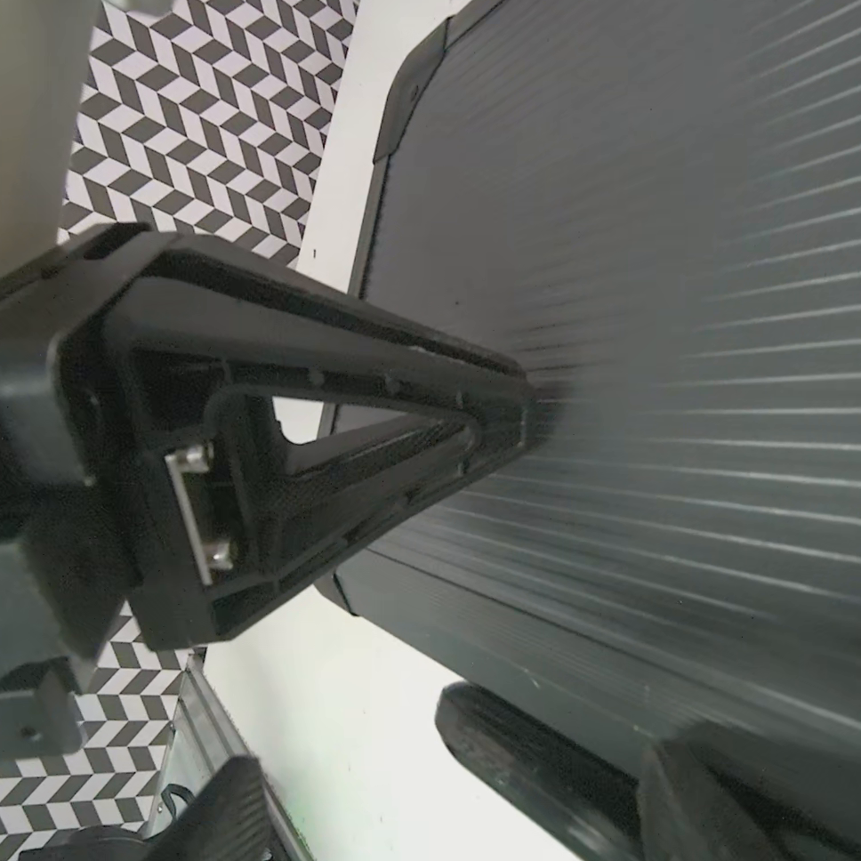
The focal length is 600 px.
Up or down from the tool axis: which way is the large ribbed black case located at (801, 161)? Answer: Up
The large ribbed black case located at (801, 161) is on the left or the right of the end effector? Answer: Right
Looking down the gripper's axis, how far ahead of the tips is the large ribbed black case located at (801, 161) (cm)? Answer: 5.0 cm
